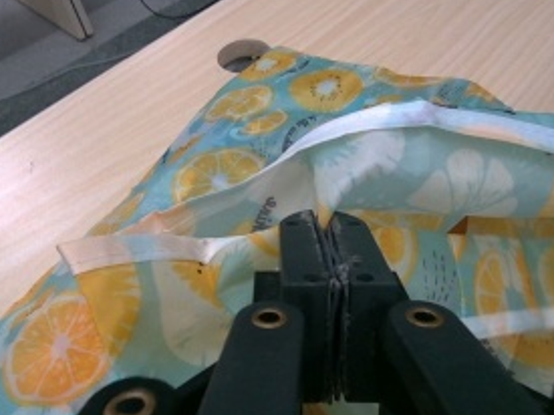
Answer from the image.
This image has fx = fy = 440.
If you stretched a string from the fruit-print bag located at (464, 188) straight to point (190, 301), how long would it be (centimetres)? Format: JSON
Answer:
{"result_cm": 11.0}
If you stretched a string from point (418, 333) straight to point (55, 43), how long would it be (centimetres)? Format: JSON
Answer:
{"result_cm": 182.6}
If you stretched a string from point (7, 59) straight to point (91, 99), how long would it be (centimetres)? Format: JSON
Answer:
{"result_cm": 147.9}
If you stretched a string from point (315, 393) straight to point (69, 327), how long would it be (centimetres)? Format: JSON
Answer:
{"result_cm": 15.6}
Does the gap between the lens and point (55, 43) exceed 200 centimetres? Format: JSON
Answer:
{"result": false}
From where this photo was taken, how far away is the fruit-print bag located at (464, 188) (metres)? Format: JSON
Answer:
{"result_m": 0.153}
